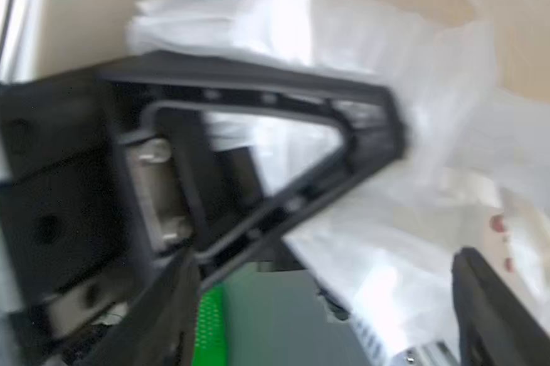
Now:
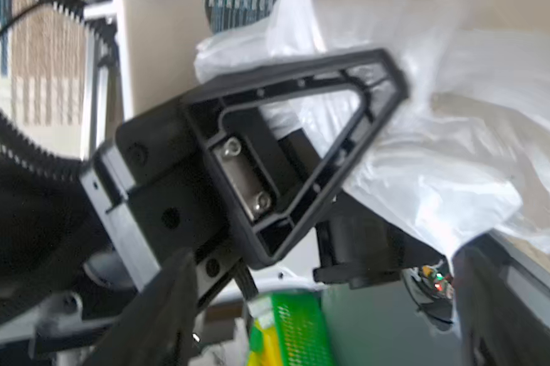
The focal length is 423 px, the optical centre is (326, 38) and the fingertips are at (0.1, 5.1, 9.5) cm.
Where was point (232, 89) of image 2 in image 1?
[174, 79]
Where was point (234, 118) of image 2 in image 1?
[167, 116]
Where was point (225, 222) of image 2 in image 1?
[120, 245]
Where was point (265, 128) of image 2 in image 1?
[203, 133]
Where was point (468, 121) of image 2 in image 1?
[466, 205]
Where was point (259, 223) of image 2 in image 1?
[169, 256]
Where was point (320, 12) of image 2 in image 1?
[316, 15]
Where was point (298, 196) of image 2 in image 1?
[229, 237]
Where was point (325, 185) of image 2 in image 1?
[266, 232]
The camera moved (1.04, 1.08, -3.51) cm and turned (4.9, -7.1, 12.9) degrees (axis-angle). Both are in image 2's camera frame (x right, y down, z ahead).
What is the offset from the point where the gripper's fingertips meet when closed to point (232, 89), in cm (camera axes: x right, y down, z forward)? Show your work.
Match in image 1: (174, 79)
Lens distortion: small
Corrected for the turn = (174, 79) rotated by (-4.9, 7.1, -12.9) degrees = (245, 140)
Shift in y = 140 - 89 = 51 px
Pixels from centre = 140 - 38 = 102 px
Depth = (focal length × move down - pixels from centre × move ahead) / shift = (423 × 1.08 - 102 × (-3.51)) / 51 = (456.84 - (-358.02)) / 51 = 814.86 / 51 = 16.0 cm
Right of the camera = (x - centre x) × depth / focal length = (232 - 326) × 16.0 / 423 = -3.6 cm
Down from the camera = (y - centre y) × depth / focal length = (89 - 38) × 16.0 / 423 = 1.9 cm
Offset = (right, down, depth) - fingertips = (-3.6, 1.9, 16.0) - (0.1, 5.1, 9.5) = (-3.7, -3.2, 6.5) cm
Between the fingers? no
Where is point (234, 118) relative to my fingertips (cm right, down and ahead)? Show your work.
Match in image 1: (167, 116)
Lens distortion: small
Corrected for the turn = (167, 116) rotated by (-4.9, 7.1, -12.9) degrees = (246, 178)
Shift in y = 178 - 118 = 60 px
Pixels from centre = 178 - 38 = 140 px
Depth = (focal length × move down - pixels from centre × move ahead) / shift = (423 × 1.08 - 140 × (-3.51)) / 60 = (456.84 - (-491.4)) / 60 = 948.24 / 60 = 15.8 cm
Right of the camera ≈ -3.4 cm
Down from the camera ≈ 2.8 cm
Offset = (right, down, depth) - fingertips = (-3.4, 2.8, 15.8) - (0.1, 5.1, 9.5) = (-3.5, -2.3, 6.3) cm
Between the fingers? no
